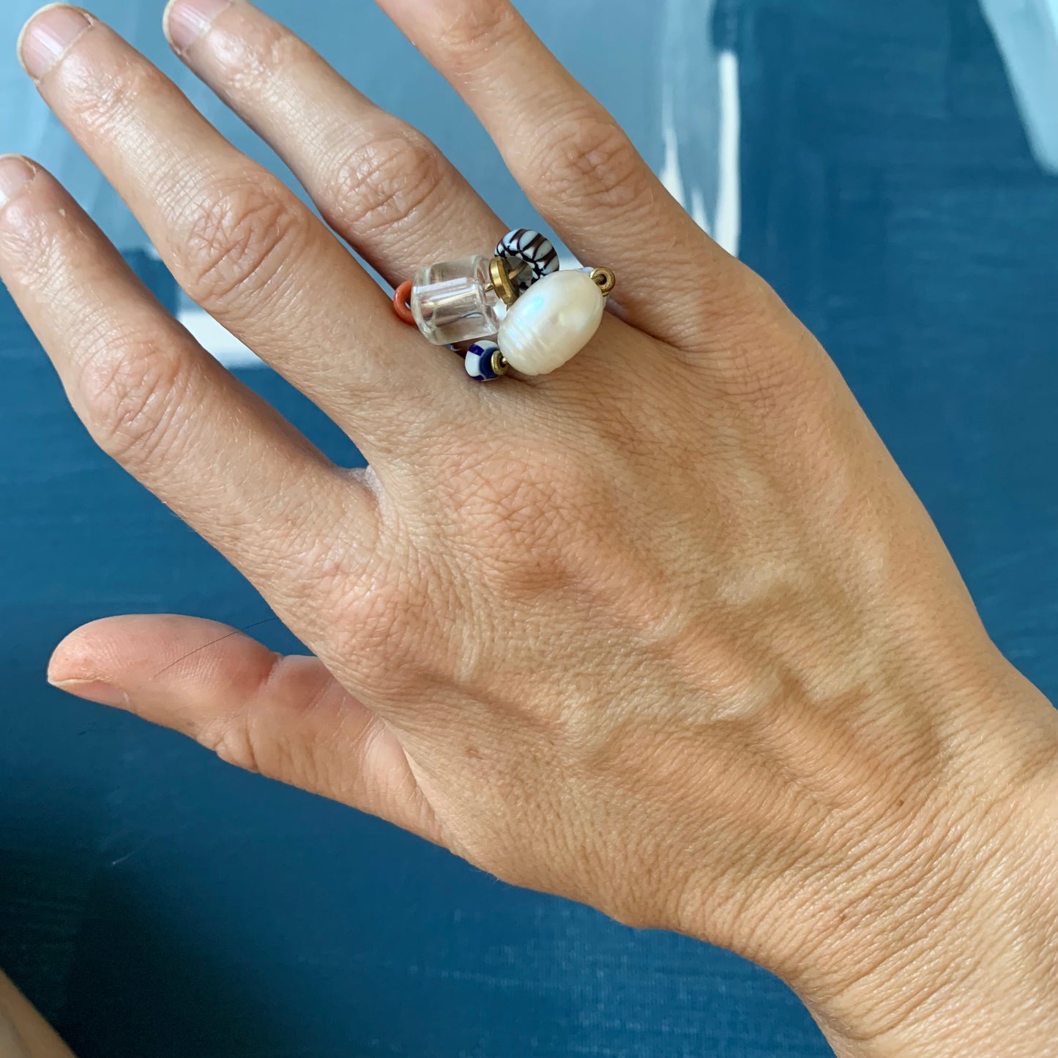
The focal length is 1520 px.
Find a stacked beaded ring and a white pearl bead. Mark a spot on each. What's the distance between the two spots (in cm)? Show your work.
Stacked beaded ring: pixel (508, 306), depth ~ 23.2 cm
White pearl bead: pixel (551, 322), depth ~ 22.4 cm
Offset across the image ~ 0.7 cm
Depth offset = 23.2 - 22.4 = 0.8 cm
Straight-line distance = sqrt(offset across the image**2 + depth offset**2) = sqrt(0.7**2 + 0.8**2) = 1.1 cm
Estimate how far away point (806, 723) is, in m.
0.260
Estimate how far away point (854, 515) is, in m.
0.261
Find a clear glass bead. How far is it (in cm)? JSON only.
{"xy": [455, 301], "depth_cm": 23.1}
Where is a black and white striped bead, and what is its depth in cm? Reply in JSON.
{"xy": [529, 255], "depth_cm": 23.4}
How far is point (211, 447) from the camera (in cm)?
24.2
